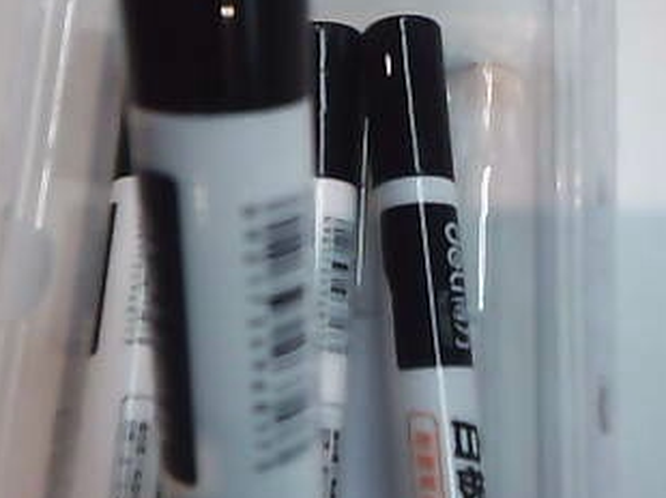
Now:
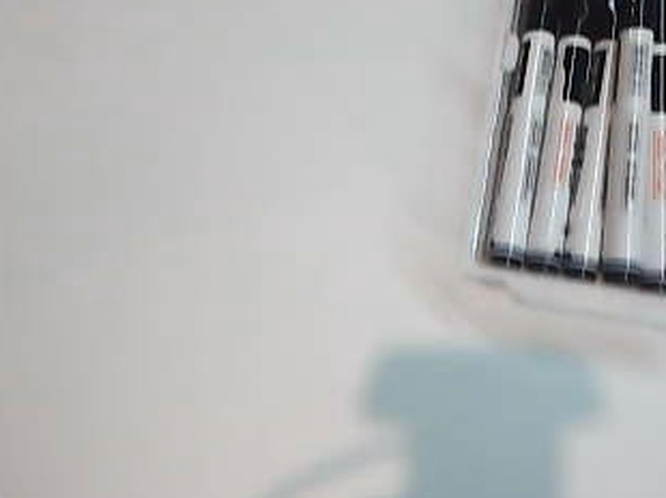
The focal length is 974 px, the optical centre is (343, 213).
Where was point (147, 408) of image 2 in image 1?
out of view
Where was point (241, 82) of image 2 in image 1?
out of view
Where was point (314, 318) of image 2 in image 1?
out of view
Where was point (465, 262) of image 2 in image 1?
out of view
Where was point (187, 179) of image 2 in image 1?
out of view
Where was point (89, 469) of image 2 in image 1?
out of view
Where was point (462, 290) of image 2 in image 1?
out of view
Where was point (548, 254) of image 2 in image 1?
out of view
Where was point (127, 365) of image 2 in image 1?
out of view
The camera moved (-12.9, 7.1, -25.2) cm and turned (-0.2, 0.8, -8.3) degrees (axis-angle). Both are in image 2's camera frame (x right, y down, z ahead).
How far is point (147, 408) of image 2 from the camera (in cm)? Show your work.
In image 1: out of view, so can't triangulate
Estimated depth: about 41.3 cm
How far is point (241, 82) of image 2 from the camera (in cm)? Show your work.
In image 1: out of view, so can't triangulate
Estimated depth: about 45.3 cm
